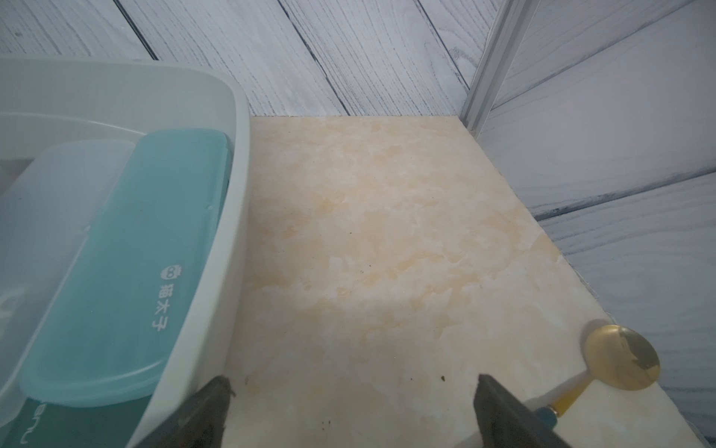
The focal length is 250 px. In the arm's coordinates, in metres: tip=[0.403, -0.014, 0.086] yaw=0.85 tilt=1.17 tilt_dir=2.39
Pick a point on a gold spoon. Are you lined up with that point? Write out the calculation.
Gold spoon: pixel (620, 355)
Going straight down, the gripper lands at: (345, 409)
Offset right in the picture ≈ 0.191 m
Offset up in the picture ≈ 0.032 m
Picture right, in the arm's axes = (cos(yaw), sin(yaw)) = (cos(0.85), sin(0.85)) = (0.660, 0.751)
Picture up, in the arm's axes = (-sin(yaw), cos(yaw)) = (-0.751, 0.660)
Move = offset right × picture right + offset up × picture up = 0.191 × (0.660, 0.751) + 0.032 × (-0.751, 0.660) = (0.102, 0.165) m
New position = tip + move = (0.403, -0.014) + (0.102, 0.165) = (0.505, 0.151) m
Distance to move = √(0.102² + 0.165²) = 0.194 m
Lined up (within 0.02 m)? 0.194 ≥ 0.02, so no
